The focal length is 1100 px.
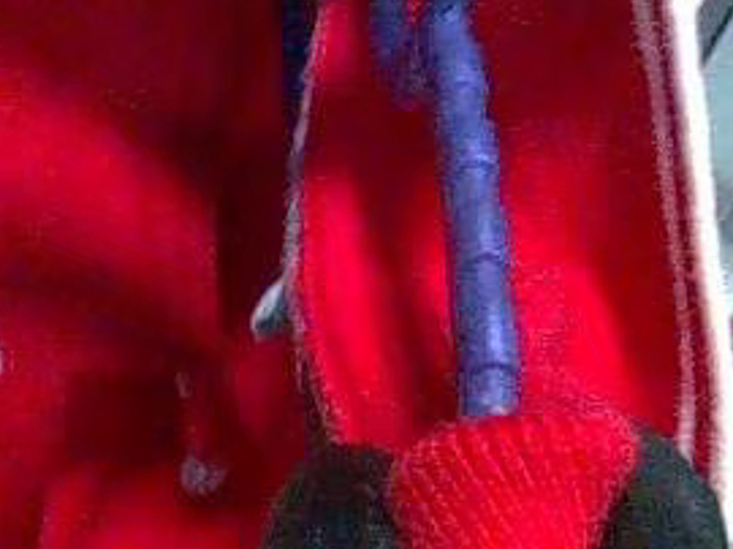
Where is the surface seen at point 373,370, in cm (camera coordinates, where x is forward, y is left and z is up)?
(11.5, -0.1, -1.0)

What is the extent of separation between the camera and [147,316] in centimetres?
20.3

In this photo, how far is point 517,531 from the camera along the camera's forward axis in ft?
0.220

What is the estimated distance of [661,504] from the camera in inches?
2.72

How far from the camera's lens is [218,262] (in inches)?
8.01

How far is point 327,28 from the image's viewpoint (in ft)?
0.448

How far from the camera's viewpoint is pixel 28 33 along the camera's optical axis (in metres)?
0.180

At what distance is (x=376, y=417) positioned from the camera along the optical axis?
0.366 feet

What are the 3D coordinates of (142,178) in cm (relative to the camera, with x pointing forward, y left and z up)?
(19.6, 3.9, 1.7)

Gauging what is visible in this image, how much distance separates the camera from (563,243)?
115 mm

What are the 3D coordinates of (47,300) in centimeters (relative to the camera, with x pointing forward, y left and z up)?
(19.8, 5.7, -0.5)

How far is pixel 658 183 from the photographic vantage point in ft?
0.363
